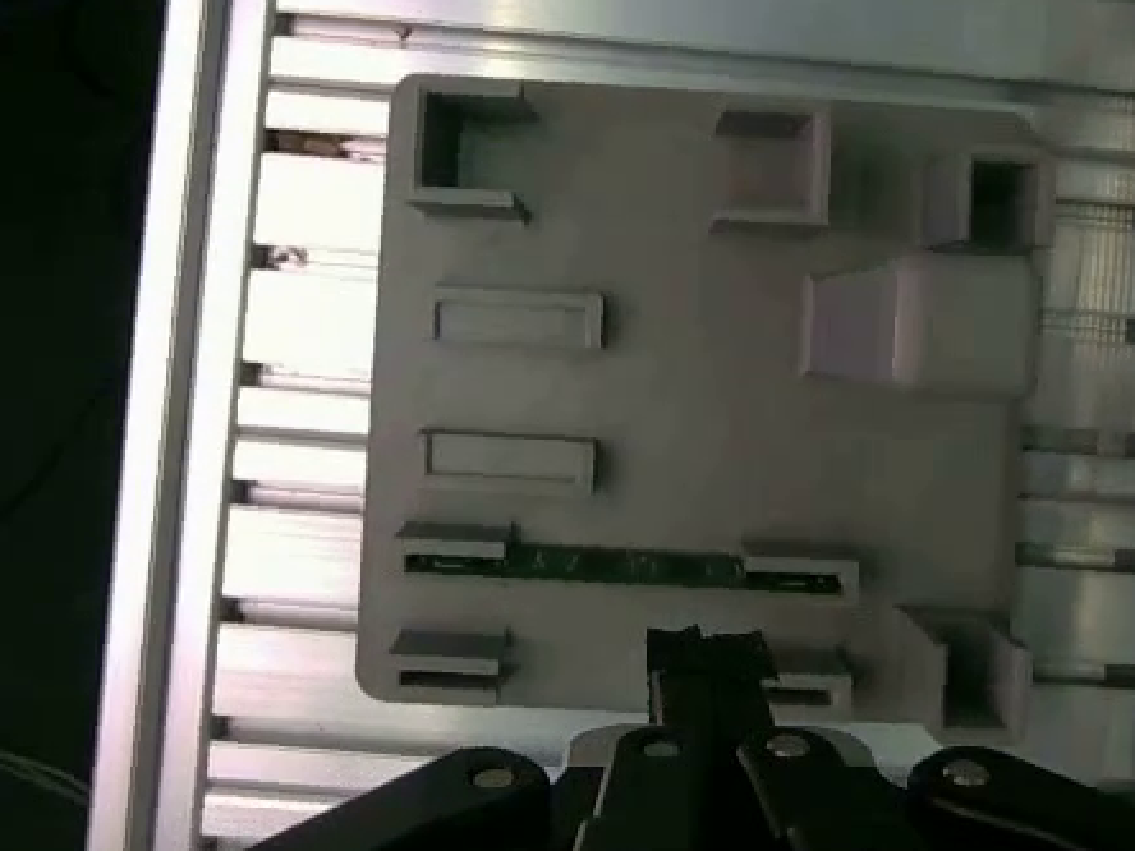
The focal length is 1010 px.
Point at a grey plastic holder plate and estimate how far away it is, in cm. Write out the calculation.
Pixel: (604, 251)
Endpoints: (375, 386), (1018, 426)
Span in pixels = √((1018 − 375)² + (426 − 386)²) = 644 px
Actual span ≈ 21.5 cm
Distance from the camera = focal length × actual span ÷ span in pixels = 1010 × 21.5 ÷ 644 = 33.7 cm
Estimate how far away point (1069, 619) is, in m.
0.346
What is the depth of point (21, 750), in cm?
114.3
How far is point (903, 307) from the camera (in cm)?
20.2
